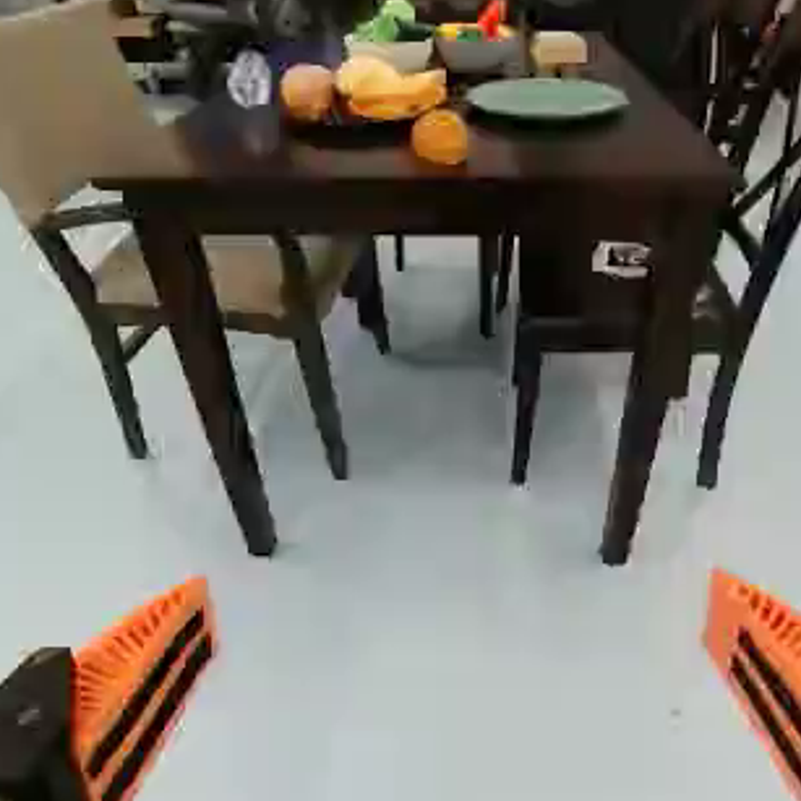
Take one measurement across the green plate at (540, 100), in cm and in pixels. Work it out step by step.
Actual size: about 25.0 cm
Opposite edges: (468, 100), (627, 100)
Size in the image = 627 - 468 = 159 px
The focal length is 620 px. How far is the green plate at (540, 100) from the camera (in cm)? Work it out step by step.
Distance = focal length * actual size / size in the image = 620 * 25.0 / 159 = 97.5 cm
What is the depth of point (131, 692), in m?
0.136
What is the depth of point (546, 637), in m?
1.070
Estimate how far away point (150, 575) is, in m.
1.180
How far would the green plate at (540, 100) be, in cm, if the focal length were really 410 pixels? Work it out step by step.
Distance = focal length * actual size / size in the image = 410 * 25.0 / 159 = 64.5 cm
